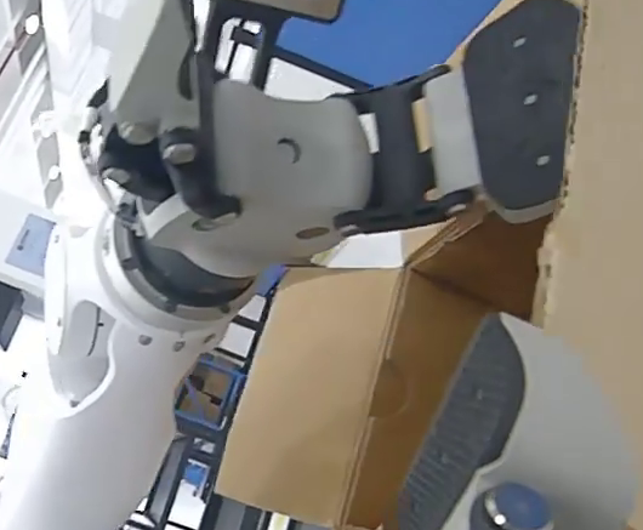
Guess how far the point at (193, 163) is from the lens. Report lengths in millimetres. 152 millimetres.
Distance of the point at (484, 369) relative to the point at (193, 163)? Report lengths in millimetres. 90 millimetres.
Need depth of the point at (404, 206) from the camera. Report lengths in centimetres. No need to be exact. 20 centimetres.
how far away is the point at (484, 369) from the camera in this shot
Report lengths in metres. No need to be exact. 0.10 metres.
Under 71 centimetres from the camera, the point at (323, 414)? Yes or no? Yes.
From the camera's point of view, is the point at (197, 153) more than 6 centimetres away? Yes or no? Yes.
